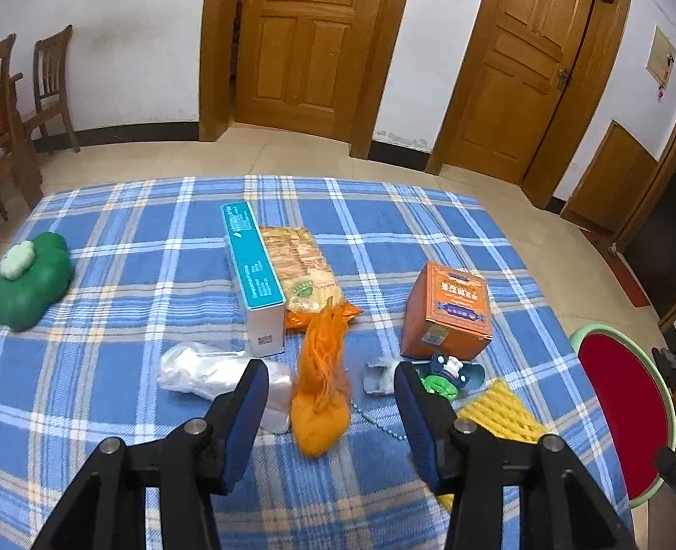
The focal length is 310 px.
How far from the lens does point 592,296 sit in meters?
1.269

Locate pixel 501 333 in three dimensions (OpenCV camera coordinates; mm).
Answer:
(131, 46, 218)

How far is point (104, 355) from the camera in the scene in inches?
5.88

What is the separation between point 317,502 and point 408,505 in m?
0.049

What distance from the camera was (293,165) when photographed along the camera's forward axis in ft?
4.889

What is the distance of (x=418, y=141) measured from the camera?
1594mm

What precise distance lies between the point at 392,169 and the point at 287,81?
84.5cm

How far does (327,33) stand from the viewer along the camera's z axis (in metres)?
1.338

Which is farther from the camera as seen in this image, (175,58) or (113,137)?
(113,137)

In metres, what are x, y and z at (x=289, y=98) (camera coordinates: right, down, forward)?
(-0.297, -1.091, 1.661)

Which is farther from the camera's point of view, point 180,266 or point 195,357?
point 180,266

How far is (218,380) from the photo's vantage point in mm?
131

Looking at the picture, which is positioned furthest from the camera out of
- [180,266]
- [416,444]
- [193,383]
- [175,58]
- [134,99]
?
[134,99]

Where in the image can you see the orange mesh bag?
(322, 397)

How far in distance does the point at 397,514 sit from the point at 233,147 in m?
1.770

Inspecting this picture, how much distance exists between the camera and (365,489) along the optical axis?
0.130 meters

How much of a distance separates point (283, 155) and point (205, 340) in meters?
1.558

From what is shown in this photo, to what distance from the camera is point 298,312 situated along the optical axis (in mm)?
180
